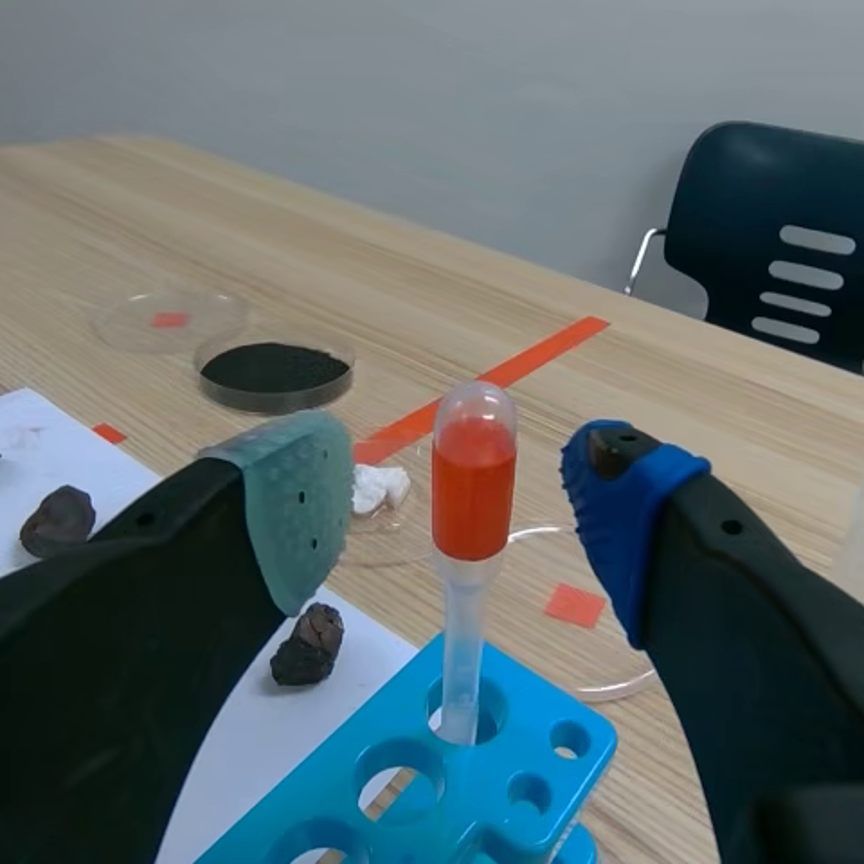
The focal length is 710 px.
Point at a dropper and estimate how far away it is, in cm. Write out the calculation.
Position in the image: (472, 454)
Endpoints: (434, 563), (501, 563)
Apparent size = 501 - 434 = 67 px
True size ~ 1.1 cm
Distance = focal length * true size / apparent size = 710 * 1.1 / 67 = 11.7 cm
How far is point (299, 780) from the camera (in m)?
0.139
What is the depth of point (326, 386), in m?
0.386
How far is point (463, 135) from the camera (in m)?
1.129
